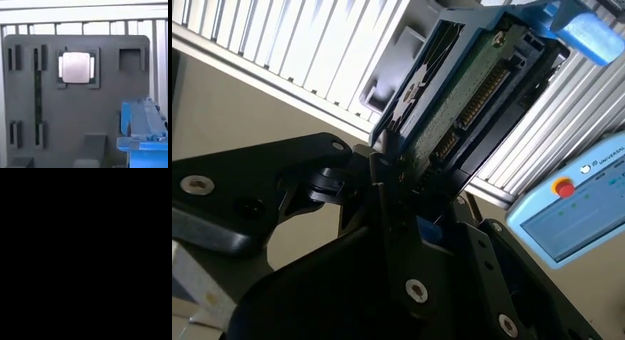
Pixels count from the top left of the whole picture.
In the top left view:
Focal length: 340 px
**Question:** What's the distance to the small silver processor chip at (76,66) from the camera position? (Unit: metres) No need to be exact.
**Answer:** About 0.47 m.

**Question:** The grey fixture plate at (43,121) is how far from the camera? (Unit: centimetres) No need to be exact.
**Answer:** Estimated at 49 cm.

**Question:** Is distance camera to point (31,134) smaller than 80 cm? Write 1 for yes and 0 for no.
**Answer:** 1

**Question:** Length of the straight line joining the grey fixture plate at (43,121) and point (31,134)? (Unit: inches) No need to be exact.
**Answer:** The distance is about 1 in.

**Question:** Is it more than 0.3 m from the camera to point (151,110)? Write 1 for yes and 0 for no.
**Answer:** 0

